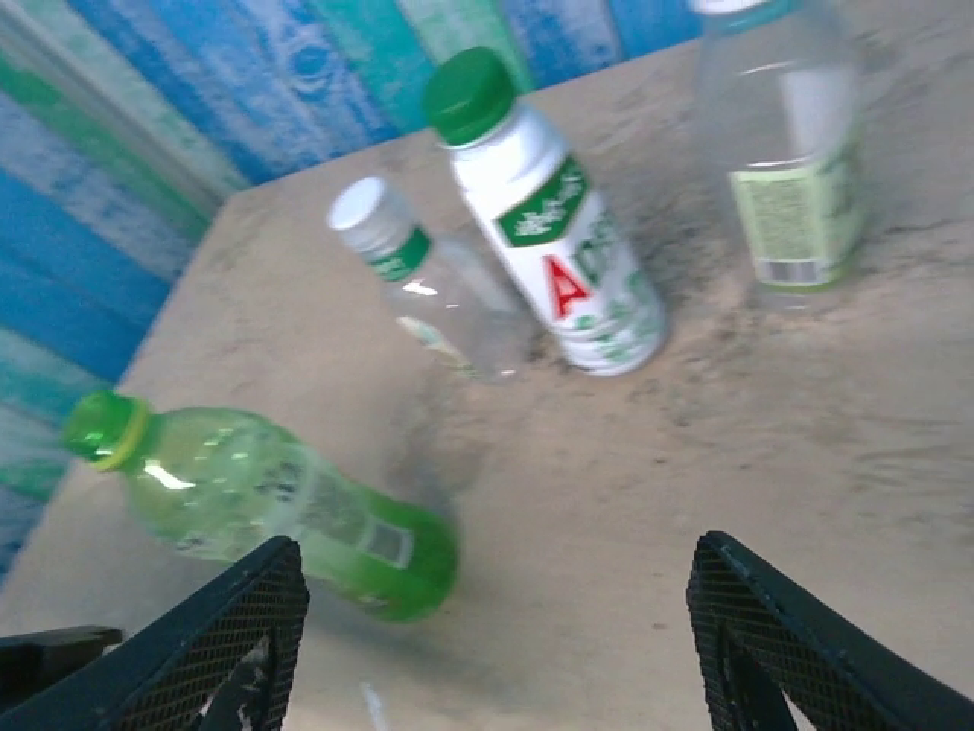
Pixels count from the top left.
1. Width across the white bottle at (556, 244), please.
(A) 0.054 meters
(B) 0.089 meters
A
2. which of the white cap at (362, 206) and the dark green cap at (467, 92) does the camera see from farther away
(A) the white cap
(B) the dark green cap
A
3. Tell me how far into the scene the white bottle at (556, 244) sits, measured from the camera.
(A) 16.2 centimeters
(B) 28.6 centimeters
B
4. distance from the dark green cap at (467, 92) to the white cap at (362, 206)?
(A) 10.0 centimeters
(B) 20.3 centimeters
A
